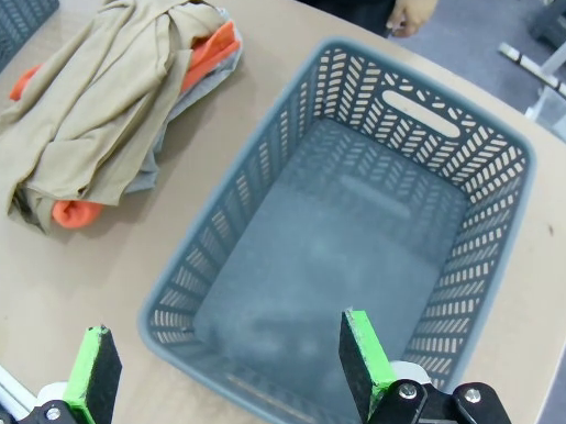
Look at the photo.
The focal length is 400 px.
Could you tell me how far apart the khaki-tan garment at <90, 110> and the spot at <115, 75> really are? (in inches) 1.7 inches
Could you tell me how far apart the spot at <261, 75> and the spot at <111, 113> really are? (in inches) 7.8 inches
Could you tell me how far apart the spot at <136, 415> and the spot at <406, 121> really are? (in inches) 15.9 inches
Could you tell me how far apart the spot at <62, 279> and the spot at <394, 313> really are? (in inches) 14.0 inches
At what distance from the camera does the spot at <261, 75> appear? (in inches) 18.5 inches
